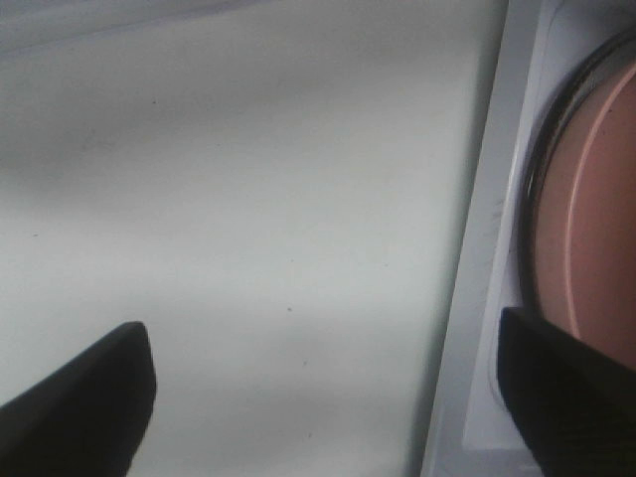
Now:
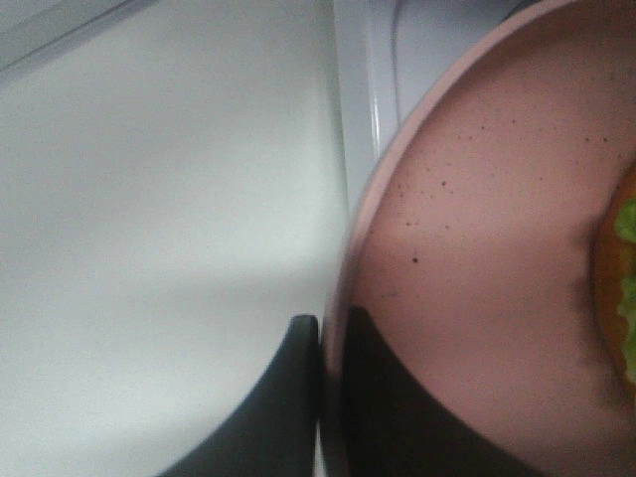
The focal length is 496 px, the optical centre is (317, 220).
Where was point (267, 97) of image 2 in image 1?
[445, 38]
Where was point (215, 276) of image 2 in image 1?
[392, 131]
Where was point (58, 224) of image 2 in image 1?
[323, 71]
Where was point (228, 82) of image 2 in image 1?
[427, 22]
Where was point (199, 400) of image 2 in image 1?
[367, 199]
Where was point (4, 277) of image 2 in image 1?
[289, 91]
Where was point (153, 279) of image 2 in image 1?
[361, 121]
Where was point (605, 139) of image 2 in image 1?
[631, 105]
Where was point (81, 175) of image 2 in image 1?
[341, 48]
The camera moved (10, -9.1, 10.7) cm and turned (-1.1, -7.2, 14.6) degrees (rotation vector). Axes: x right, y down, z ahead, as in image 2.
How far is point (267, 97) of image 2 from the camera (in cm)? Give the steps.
In image 1: (445, 38)
Lens distortion: small
Without the rotation = (445, 38) rotated by (1.1, 7.2, -14.6) degrees = (460, -15)
Disparity in x = 460 − 267 = 193 px
Pixels from centre = 460 − 317 = 143 px
Depth = (focal length × move right − pixels from centre × move ahead) / disparity = (496 × 10 − 143 × 10.7) / 193 = (4960 − 1530.1) / 193 = 3429.9 / 193 = 17.8 cm
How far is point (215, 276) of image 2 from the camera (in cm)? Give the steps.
In image 1: (392, 131)
Lens distortion: small
Without the rotation = (392, 131) rotated by (1.1, 7.2, -14.6) degrees = (430, 94)
Disparity in x = 430 − 215 = 215 px
Pixels from centre = 430 − 317 = 113 px
Depth = (focal length × move right − pixels from centre × move ahead) / disparity = (496 × 10 − 113 × 10.7) / 215 = (4960 − 1209.1) / 215 = 3750.9 / 215 = 17.4 cm
